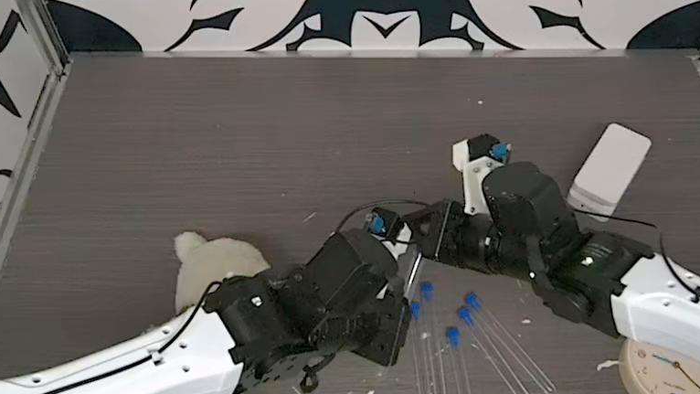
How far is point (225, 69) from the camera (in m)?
1.250
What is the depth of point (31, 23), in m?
1.173
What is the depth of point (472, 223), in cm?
72.4
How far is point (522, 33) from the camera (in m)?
1.245
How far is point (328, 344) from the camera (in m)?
0.622
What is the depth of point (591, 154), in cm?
103.5
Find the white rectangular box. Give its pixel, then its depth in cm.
(616, 156), 103.6 cm
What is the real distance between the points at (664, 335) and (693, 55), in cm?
85.1
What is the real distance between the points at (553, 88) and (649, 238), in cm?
64.2
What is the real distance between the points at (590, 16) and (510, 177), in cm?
68.4
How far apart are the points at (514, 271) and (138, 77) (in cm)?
82.7
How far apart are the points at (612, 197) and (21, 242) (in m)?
0.864
